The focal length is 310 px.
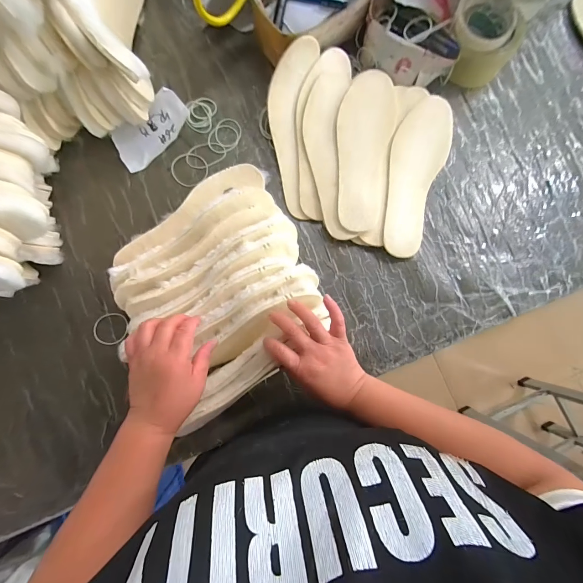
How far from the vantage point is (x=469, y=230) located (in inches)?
19.97

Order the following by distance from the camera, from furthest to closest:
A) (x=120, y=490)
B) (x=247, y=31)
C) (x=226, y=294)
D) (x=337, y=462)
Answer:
(x=247, y=31)
(x=226, y=294)
(x=120, y=490)
(x=337, y=462)

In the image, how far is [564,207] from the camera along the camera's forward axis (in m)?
0.504

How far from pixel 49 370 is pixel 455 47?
0.809 metres

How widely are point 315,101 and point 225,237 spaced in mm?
272

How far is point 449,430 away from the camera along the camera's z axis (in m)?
0.322

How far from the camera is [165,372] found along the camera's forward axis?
0.338 m

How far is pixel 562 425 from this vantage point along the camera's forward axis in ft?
3.710

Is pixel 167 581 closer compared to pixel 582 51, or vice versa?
pixel 167 581

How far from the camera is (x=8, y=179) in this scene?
1.197 feet

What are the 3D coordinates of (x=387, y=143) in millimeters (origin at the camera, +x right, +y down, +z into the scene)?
(156, -242, 499)

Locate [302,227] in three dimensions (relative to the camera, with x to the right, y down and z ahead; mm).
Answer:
(19, -107, 511)

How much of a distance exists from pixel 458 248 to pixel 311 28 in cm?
40.6

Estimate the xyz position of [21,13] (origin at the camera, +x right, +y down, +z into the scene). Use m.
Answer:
(-0.268, -0.276, 0.303)

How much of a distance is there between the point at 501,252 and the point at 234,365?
0.463 metres

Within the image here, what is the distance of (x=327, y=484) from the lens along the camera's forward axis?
0.700 feet

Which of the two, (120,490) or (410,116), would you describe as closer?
(120,490)

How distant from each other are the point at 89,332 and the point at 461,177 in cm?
66.5

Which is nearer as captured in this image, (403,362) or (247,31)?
(403,362)

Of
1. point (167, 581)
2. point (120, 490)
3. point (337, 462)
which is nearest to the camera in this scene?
point (167, 581)

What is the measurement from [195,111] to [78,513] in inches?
22.45

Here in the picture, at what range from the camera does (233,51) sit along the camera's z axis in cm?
53.7

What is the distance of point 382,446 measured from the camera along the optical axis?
0.766 ft
